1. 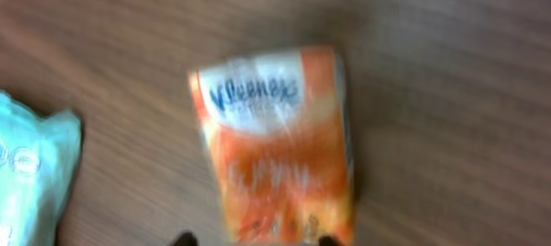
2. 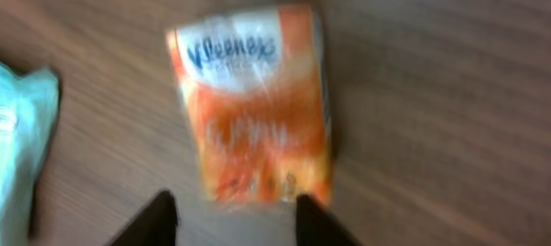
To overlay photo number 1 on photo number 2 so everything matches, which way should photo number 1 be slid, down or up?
up
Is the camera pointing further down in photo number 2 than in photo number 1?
yes
